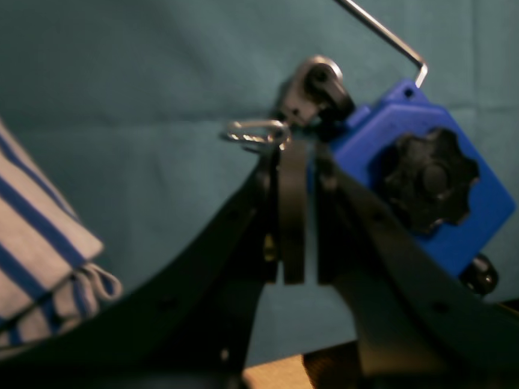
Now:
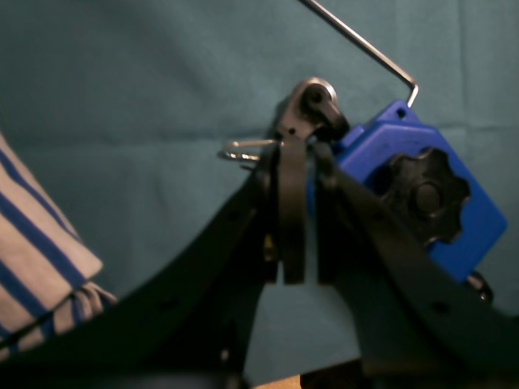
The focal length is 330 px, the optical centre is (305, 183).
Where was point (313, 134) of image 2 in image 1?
[317, 115]
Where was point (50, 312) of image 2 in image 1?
[50, 292]
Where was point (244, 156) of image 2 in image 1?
[246, 137]
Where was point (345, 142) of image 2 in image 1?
[350, 123]
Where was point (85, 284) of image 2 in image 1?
[85, 265]
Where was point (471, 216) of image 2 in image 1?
[479, 198]
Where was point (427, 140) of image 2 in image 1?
[436, 120]
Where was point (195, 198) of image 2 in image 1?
[197, 180]
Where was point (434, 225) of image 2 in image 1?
[441, 207]
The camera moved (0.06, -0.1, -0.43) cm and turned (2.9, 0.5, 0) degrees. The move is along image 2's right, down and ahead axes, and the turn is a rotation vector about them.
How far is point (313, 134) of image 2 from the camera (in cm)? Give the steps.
Match in image 1: (317, 115)
Lens distortion: small
With the camera's turn undone = (317, 115) rotated by (-2.9, -0.5, 0) degrees = (314, 132)
Parallax in y = 132 - 134 = -2 px, too small to triangulate
Depth by eye: about 21.8 cm
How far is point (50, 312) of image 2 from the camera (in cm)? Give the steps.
Match in image 1: (50, 292)
Lens distortion: small
With the camera's turn undone = (50, 292) rotated by (-2.9, -0.5, 0) degrees = (41, 312)
Parallax in x = 41 - 50 = -9 px, too small to triangulate
Depth by eye: about 18.1 cm
